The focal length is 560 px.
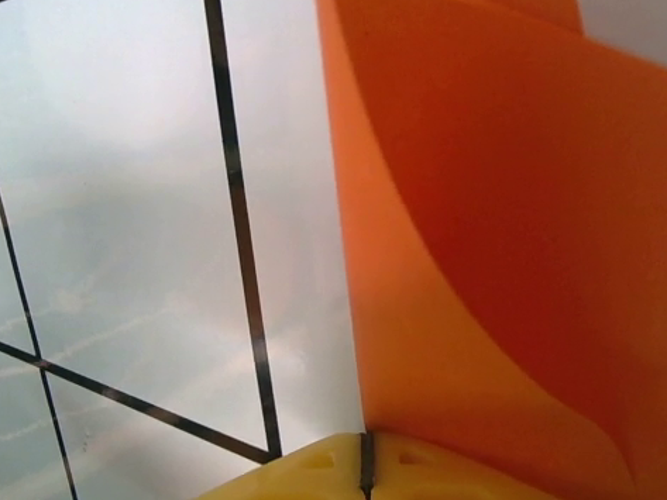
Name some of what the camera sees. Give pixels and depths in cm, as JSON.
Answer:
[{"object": "paper", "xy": [570, 264], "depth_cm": 6.7}]

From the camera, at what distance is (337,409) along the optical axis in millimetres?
97

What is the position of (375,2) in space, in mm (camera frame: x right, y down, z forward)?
(6, -32, 72)

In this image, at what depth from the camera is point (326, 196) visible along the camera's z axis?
86mm

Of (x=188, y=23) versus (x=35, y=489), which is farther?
(x=35, y=489)

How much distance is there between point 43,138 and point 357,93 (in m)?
0.093

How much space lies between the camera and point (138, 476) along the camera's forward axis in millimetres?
152

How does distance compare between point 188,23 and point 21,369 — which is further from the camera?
point 21,369

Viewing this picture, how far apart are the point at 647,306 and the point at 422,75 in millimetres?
39

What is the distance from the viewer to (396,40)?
0.236 feet

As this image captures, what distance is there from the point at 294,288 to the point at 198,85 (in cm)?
3.9

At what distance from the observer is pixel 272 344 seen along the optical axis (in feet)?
0.338

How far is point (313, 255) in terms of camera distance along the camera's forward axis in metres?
0.091

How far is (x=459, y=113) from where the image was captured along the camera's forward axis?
0.069m

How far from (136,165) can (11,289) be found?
86mm

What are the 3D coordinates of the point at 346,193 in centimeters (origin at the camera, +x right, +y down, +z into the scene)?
(0.2, -0.8, 8.3)

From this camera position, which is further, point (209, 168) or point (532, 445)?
point (209, 168)

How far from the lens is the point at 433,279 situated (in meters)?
0.078
